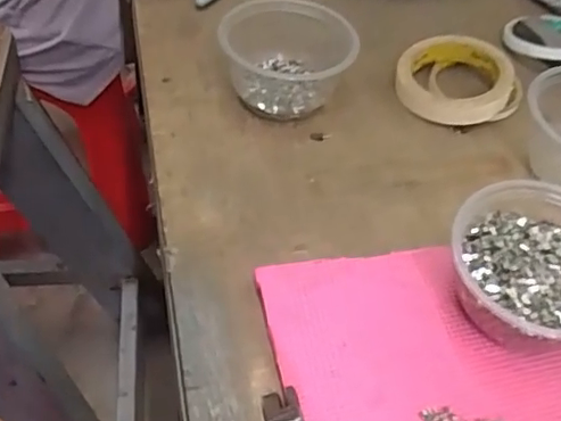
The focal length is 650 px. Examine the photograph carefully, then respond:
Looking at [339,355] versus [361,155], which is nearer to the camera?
[339,355]

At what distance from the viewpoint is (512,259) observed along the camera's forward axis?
1.357 ft

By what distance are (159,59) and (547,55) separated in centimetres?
36.0

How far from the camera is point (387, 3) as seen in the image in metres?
0.709

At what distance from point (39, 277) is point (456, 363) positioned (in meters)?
0.831

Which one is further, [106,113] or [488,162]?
[106,113]

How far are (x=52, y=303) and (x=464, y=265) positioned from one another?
3.226 feet

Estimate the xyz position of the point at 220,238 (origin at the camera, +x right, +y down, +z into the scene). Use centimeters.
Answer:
(-4.5, 2.0, 47.7)

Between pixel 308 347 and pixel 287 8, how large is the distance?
0.305m

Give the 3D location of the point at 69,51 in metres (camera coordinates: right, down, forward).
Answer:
(-0.305, -0.230, 0.917)

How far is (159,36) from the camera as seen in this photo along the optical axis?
0.624m

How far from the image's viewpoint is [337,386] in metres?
0.399

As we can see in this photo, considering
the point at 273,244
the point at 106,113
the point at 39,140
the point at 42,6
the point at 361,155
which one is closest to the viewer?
the point at 273,244

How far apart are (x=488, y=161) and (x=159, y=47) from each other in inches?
12.41

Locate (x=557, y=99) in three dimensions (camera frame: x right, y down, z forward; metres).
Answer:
(0.244, -0.099, 0.589)

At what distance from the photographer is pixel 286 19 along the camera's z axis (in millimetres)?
568

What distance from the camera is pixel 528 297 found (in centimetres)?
39.7

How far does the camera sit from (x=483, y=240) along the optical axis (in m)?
0.423

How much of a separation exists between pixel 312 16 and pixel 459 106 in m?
0.148

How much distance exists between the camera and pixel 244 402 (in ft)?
1.312

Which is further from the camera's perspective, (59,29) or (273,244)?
(59,29)

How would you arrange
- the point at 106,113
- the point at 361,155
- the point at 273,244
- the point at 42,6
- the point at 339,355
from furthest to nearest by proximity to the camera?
the point at 106,113, the point at 42,6, the point at 361,155, the point at 273,244, the point at 339,355

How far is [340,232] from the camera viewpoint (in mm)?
477
